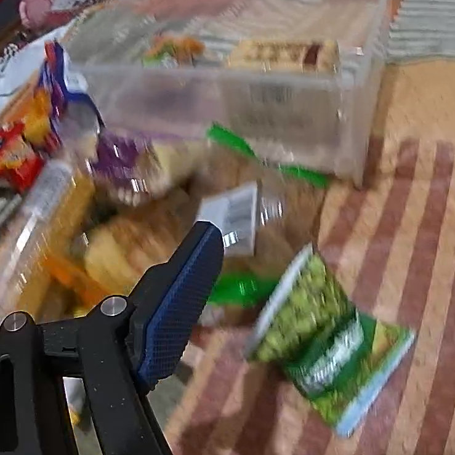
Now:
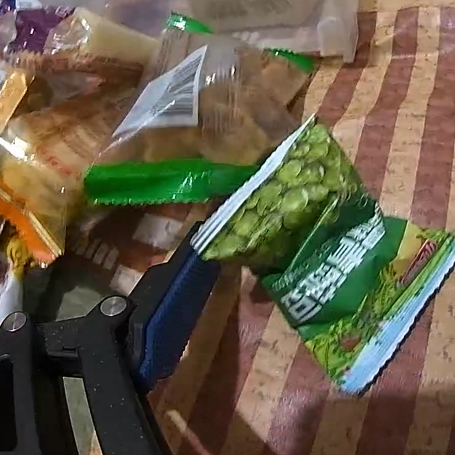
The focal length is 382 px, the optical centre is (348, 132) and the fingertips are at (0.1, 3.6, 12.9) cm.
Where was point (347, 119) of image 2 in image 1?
[354, 240]
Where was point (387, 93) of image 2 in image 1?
[386, 218]
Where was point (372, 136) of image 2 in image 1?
[372, 258]
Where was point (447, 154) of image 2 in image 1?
[427, 278]
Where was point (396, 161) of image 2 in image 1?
[389, 279]
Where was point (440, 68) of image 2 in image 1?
[430, 199]
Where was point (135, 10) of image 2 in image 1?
[171, 95]
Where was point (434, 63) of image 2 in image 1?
[426, 193]
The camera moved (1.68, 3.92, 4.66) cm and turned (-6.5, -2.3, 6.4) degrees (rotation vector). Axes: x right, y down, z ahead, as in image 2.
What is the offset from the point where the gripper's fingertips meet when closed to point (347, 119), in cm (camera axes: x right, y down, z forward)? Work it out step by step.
In image 1: (354, 240)
Lens distortion: small
Corrected for the turn = (354, 240) rotated by (6.5, 2.3, -6.4) degrees = (378, 193)
Parallax in y = 193 - 119 = 74 px
Pixels from centre = 193 - 132 = 61 px
Depth = (focal length * move down - pixels from centre * move ahead) / parallax = (382 * 3.92 - 61 * 4.66) / 74 = (1497.44 - 284.26) / 74 = 1213.18 / 74 = 16.4 cm
Right of the camera = (x - centre x) * depth / focal length = (347 - 348) * 16.4 / 382 = 0.0 cm
Down from the camera = (y - centre y) * depth / focal length = (119 - 132) * 16.4 / 382 = -0.6 cm
From the fingertips = (right, down, depth) - fingertips = (0.0, -0.6, 16.4) - (0.1, 3.6, 12.9) = (-0.1, -4.2, 3.5) cm
Between the fingers? no
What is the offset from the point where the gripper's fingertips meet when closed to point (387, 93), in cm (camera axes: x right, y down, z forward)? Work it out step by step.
In image 1: (386, 218)
Lens distortion: small
Corrected for the turn = (386, 218) rotated by (6.5, 2.3, -6.4) degrees = (408, 168)
Parallax in y = 168 - 93 = 75 px
Pixels from centre = 168 - 132 = 36 px
Depth = (focal length * move down - pixels from centre * move ahead) / parallax = (382 * 3.92 - 36 * 4.66) / 75 = (1497.44 - 167.76) / 75 = 1329.68 / 75 = 17.7 cm
Right of the camera = (x - centre x) * depth / focal length = (387 - 348) * 17.7 / 382 = 1.8 cm
Down from the camera = (y - centre y) * depth / focal length = (93 - 132) * 17.7 / 382 = -1.8 cm
From the fingertips = (right, down, depth) - fingertips = (1.8, -1.8, 17.7) - (0.1, 3.6, 12.9) = (1.7, -5.4, 4.8) cm
Between the fingers? no
